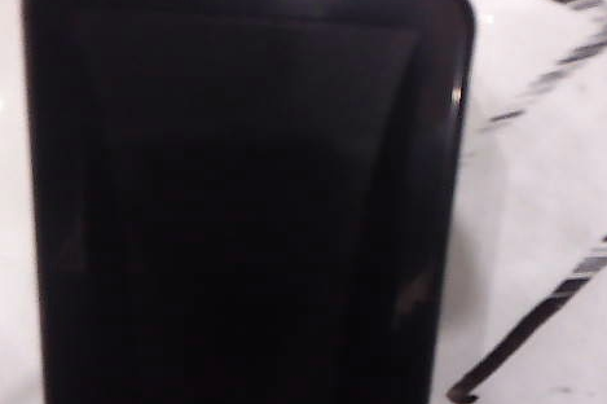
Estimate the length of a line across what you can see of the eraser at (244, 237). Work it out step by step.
Real span ≈ 5.4 cm
Opposite edges: (36, 237), (447, 237)
Span in the image = 447 - 36 = 411 px
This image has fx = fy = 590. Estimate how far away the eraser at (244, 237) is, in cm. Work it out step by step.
Distance = focal length · real span / span in the image = 590 · 5.4 / 411 = 7.8 cm
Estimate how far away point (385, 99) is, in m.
0.074
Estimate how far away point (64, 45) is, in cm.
7.0
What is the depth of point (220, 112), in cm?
7.5
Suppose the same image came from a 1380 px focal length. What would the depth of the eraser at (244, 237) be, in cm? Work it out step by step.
Distance = focal length · real span / span in the image = 1380 · 5.4 / 411 = 18.1 cm
